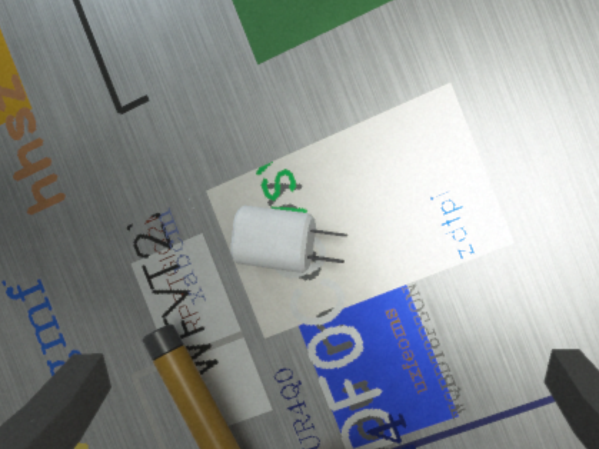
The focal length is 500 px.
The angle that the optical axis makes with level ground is 76°.
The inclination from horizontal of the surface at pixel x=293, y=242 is 1°.
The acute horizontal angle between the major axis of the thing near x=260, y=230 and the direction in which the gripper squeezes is 8°.
